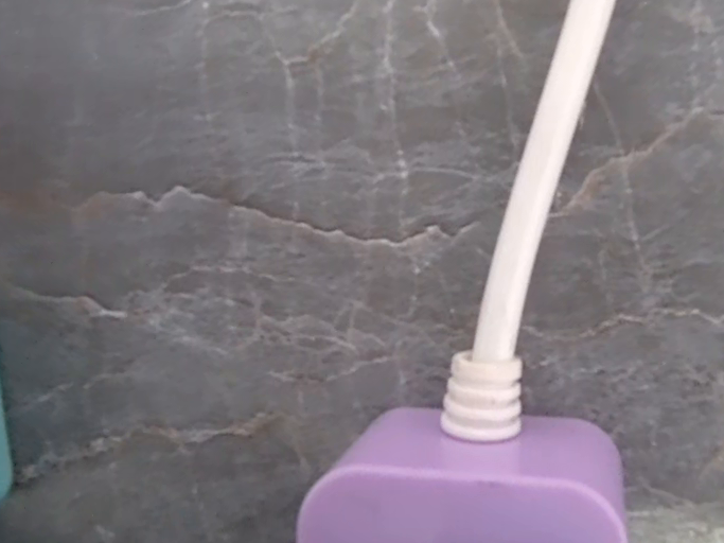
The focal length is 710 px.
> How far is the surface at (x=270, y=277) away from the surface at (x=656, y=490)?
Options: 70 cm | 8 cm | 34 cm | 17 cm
8 cm
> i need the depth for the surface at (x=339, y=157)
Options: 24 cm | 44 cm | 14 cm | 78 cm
14 cm
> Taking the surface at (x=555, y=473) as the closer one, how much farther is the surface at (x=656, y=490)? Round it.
2 cm
